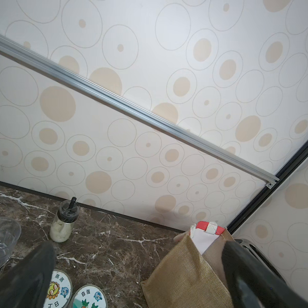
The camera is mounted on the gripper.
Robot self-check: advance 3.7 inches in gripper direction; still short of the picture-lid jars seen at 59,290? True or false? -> true
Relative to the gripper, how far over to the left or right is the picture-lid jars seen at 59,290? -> left by 7 inches
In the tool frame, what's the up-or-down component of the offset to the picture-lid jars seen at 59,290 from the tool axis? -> down by 13 inches
